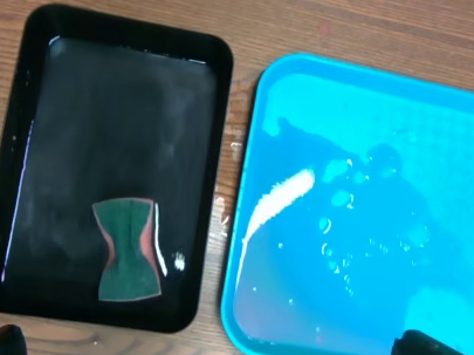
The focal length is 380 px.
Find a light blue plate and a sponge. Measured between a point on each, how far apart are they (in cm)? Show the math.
Light blue plate: pixel (409, 227), depth ≈ 39.5 cm
Sponge: pixel (124, 214), depth ≈ 33.2 cm
Gap across the image ≈ 28.2 cm
Depth gap = 39.5 − 33.2 = 6.3 cm
Straight-line distance = √(gap across the image² + depth gap²) = √(28.2² + 6.3²) = 28.9 cm
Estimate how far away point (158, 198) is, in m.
0.366
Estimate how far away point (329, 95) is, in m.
0.397
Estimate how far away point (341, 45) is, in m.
0.406
